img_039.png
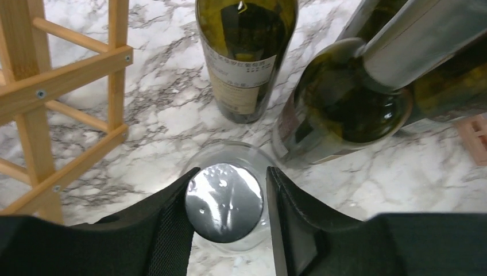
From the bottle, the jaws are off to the left as seen in the photo.
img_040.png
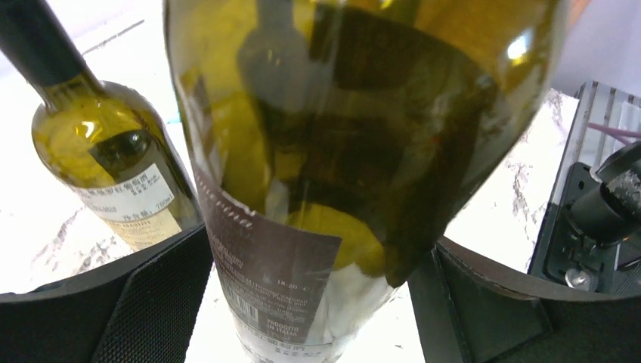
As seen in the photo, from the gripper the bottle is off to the left.
